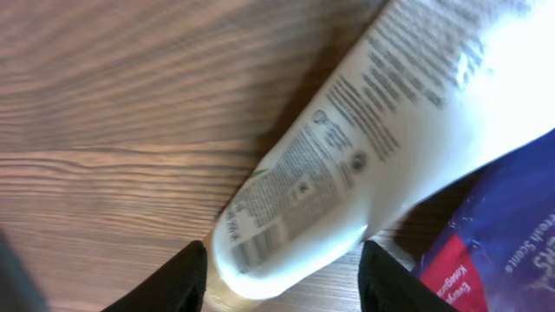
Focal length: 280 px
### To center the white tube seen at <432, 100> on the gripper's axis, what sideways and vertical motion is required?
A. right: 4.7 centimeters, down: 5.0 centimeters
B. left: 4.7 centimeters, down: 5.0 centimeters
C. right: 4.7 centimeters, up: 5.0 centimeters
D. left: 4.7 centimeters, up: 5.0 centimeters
C. right: 4.7 centimeters, up: 5.0 centimeters

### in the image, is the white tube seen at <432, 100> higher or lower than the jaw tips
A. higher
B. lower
A. higher

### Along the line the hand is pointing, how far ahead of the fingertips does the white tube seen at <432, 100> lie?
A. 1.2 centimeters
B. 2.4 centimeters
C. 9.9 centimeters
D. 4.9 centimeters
A. 1.2 centimeters

